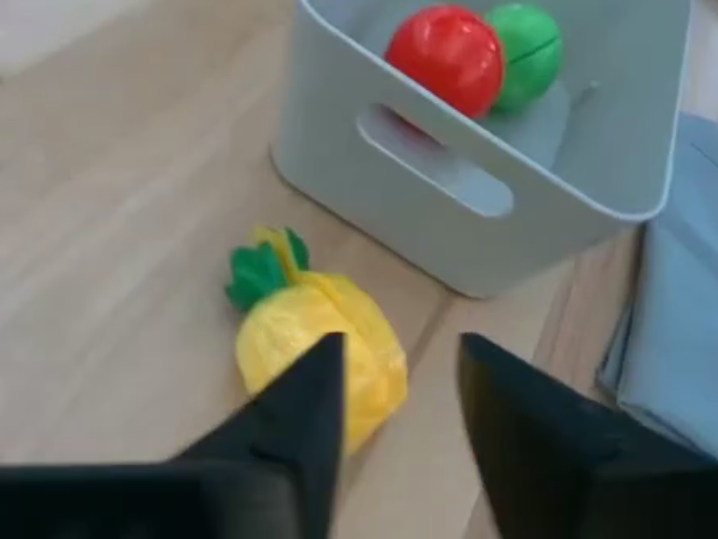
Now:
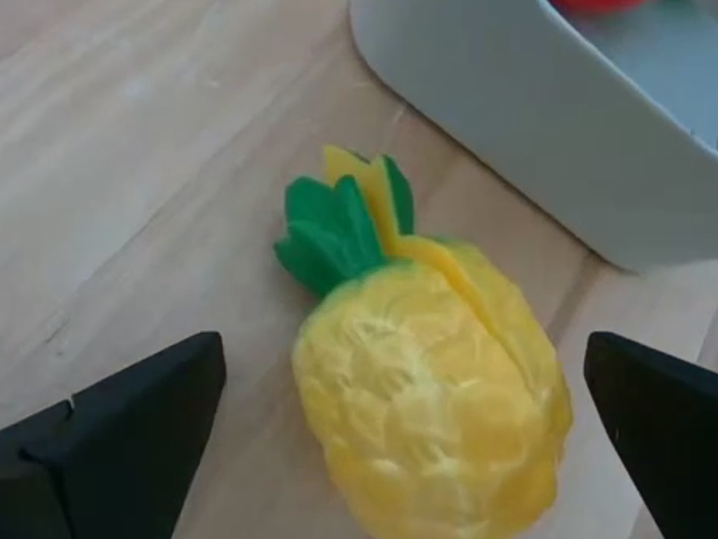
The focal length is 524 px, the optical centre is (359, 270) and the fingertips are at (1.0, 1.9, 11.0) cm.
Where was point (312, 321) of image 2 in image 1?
[245, 323]
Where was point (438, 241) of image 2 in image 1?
[320, 273]
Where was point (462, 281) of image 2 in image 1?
[329, 290]
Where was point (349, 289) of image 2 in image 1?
[264, 300]
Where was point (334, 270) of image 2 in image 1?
[259, 295]
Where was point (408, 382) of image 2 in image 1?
[297, 342]
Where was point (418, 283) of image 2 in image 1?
[304, 293]
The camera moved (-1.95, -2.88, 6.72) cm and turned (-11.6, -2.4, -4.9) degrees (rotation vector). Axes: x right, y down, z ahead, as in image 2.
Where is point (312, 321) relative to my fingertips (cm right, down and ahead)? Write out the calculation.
Same point in image 1: (245, 323)
Lens distortion: small
Corrected for the turn = (245, 323) rotated by (11.6, 2.4, 4.9) degrees = (268, 208)
Parallax in y = 208 - 321 = -113 px
Pixels from centre = 208 - 270 = -62 px
Depth = (focal length × move down - pixels from centre × move ahead) / parallax = (524 × (-2.88) - (-62) × 6.72) / (-113) = (-1509.12 - (-416.64)) / (-113) = -1092.48 / (-113) = 9.7 cm
Right of the camera = (x - centre x) × depth / focal length = (312 - 359) × 9.7 / 524 = -0.9 cm
Down from the camera = (y - centre y) × depth / focal length = (321 - 270) × 9.7 / 524 = 0.9 cm
Offset = (right, down, depth) - fingertips = (-0.9, 0.9, 9.7) - (1.0, 1.9, 11.0) = (-1.9, -1.0, -1.3) cm
Between the fingers? maybe
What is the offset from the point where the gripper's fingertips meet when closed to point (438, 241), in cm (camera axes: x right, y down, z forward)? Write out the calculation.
Same point in image 1: (320, 273)
Lens distortion: small
Corrected for the turn = (320, 273) rotated by (11.6, 2.4, 4.9) degrees = (346, 163)
Parallax in x = 346 - 438 = -92 px
Pixels from centre = 346 - 359 = -13 px
Depth = (focal length × move right - pixels from centre × move ahead) / parallax = (524 × (-1.95) - (-13) × 6.72) / (-92) = (-1021.8 - (-87.36)) / (-92) = -934.44 / (-92) = 10.2 cm
Right of the camera = (x - centre x) × depth / focal length = (438 - 359) × 10.2 / 524 = 1.5 cm
Down from the camera = (y - centre y) × depth / focal length = (241 - 270) × 10.2 / 524 = -0.6 cm
Offset = (right, down, depth) - fingertips = (1.5, -0.6, 10.2) - (1.0, 1.9, 11.0) = (0.5, -2.5, -0.8) cm
Between the fingers? no
